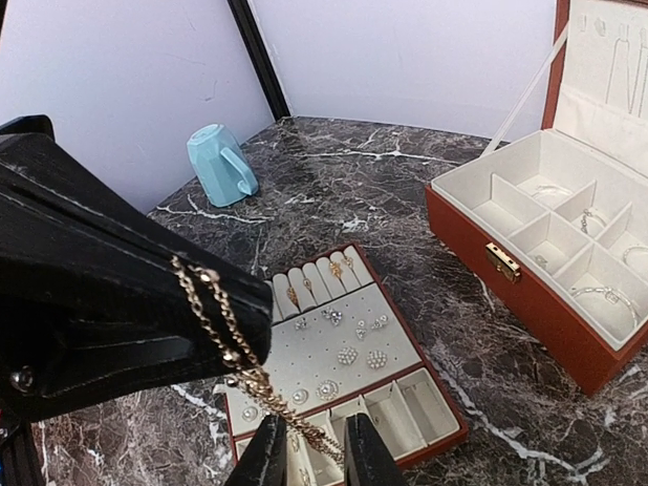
Question: How far back from the lens is the point at (x=301, y=48)? Reply in plain English.
Answer: The camera is separated from the point at (x=301, y=48) by 0.650 metres.

Question: How far back from the lens is the point at (x=597, y=408)? Reply in plain English.
Answer: The camera is separated from the point at (x=597, y=408) by 0.184 metres.

Question: How far back from the lens is the point at (x=11, y=238)? Reply in plain English.
Answer: The camera is separated from the point at (x=11, y=238) by 0.047 metres.

Question: How far back from the lens is the point at (x=188, y=409)? Reply in plain English.
Answer: The camera is separated from the point at (x=188, y=409) by 0.283 metres.

Question: How far back from the lens is the point at (x=466, y=387)? Reply in plain English.
Answer: The camera is separated from the point at (x=466, y=387) by 0.235 metres.

Question: How far back from the lens is the point at (x=92, y=392)? Reply in plain English.
Answer: The camera is separated from the point at (x=92, y=392) by 0.068 metres.

Question: If I'm looking through this camera, how far away is the point at (x=424, y=329)? Reply in plain English.
Answer: Looking through the camera, the point at (x=424, y=329) is about 0.284 metres away.

Question: How far off is the point at (x=92, y=392) from the point at (x=597, y=408)? Reply in plain English.
Answer: Measured in 3D, the distance from the point at (x=597, y=408) to the point at (x=92, y=392) is 0.285 metres.

